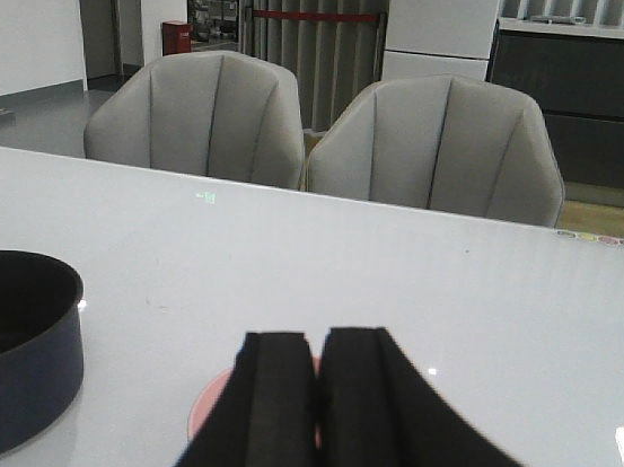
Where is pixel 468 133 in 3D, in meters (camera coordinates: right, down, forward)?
(0.317, -0.202, 1.116)

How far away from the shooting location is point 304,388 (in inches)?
3.97

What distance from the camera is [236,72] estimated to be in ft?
4.02

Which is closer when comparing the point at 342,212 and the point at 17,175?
the point at 342,212

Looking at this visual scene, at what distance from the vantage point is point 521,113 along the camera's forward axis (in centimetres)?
107.5

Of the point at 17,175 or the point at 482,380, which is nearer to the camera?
the point at 482,380

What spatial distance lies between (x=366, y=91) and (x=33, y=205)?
2.254 ft

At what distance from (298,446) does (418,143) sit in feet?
3.65

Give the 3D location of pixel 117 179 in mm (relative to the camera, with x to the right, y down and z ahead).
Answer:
(-325, -90, 925)

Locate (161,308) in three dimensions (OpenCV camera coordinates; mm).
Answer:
(-157, 79, 582)

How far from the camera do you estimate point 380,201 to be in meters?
1.17

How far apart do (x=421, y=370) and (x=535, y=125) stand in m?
0.71

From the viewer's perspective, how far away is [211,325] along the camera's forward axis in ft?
1.84

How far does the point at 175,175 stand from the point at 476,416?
67.6 centimetres

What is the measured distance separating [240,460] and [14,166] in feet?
3.35

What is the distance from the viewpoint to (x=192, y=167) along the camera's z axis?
1.27 metres

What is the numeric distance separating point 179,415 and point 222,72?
3.111 ft

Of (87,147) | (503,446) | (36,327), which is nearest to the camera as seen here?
(503,446)

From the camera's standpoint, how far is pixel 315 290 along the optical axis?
0.64 m

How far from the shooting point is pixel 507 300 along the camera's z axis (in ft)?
2.10

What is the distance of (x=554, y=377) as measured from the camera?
0.52 metres

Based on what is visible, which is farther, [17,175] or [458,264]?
[17,175]

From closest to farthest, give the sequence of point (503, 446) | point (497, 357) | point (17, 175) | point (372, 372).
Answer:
point (372, 372) < point (503, 446) < point (497, 357) < point (17, 175)
